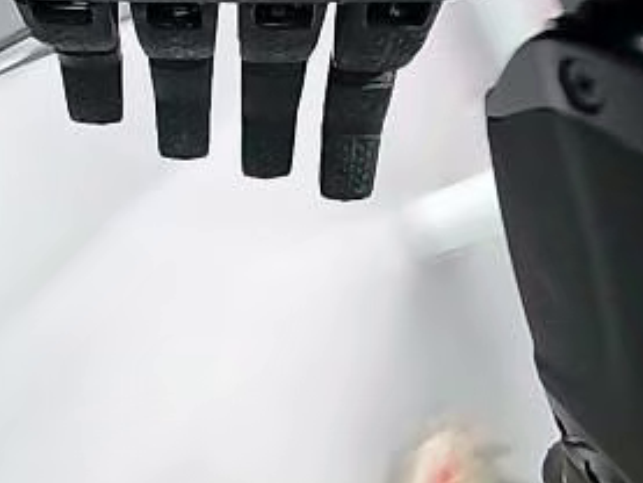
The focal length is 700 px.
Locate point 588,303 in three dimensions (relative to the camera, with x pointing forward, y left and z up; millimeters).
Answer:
(85, -29, -7)

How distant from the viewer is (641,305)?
8.1cm

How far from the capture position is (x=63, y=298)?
0.82 metres

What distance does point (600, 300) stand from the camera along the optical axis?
0.08 m

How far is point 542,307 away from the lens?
93mm

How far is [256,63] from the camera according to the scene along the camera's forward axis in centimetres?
14.4

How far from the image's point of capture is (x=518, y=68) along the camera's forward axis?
0.07 metres

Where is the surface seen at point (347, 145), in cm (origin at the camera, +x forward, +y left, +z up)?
(16.0, -0.6, 2.2)

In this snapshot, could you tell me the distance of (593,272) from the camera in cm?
8.1

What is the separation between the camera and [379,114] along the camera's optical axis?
0.15 m

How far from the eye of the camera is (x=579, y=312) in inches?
3.45
